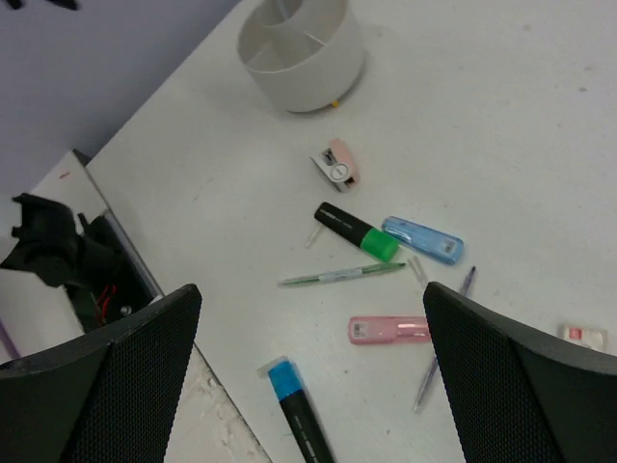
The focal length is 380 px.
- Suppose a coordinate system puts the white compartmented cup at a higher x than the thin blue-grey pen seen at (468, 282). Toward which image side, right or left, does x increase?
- left
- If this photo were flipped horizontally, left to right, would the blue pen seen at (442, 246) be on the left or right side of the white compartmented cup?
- left
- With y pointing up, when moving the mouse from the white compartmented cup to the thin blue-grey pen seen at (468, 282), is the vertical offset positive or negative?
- negative
